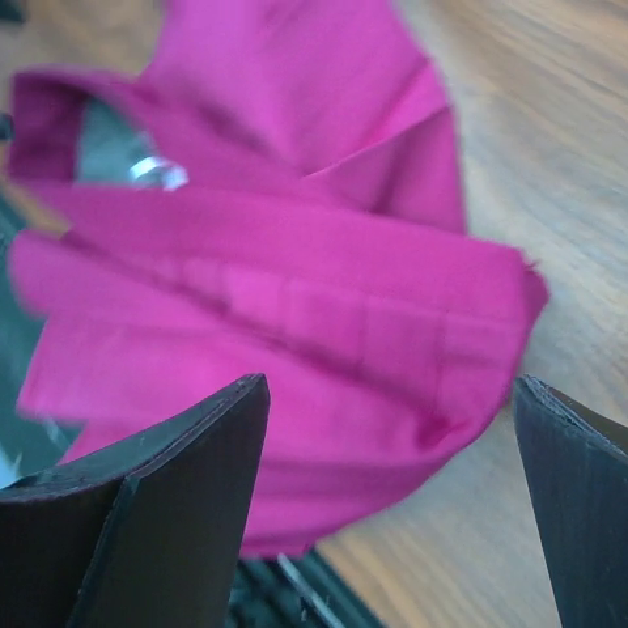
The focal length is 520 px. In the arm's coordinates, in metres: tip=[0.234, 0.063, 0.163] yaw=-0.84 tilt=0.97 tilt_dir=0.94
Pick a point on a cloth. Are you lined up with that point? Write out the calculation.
Cloth: at (310, 261)
Going straight down, the gripper lands at: (453, 372)
Gap right in the image ≈ -0.076 m
Gap up in the image ≈ 0.059 m
Image right, in the arm's axes = (cos(yaw), sin(yaw)) = (cos(-0.84), sin(-0.84)) = (0.667, -0.745)
Image up, in the arm's axes = (-sin(yaw), cos(yaw)) = (0.745, 0.667)
Move = gap right * image right + gap up * image up = -0.076 * (0.667, -0.745) + 0.059 * (0.745, 0.667) = (-0.007, 0.096) m
Goal = tip + move = (0.234, 0.063) + (-0.007, 0.096) = (0.227, 0.159) m
Distance to move = sqrt((-0.007)^2 + 0.096^2) = 0.096 m
Lined up (within 0.02 m)? 0.096 >= 0.02, so no
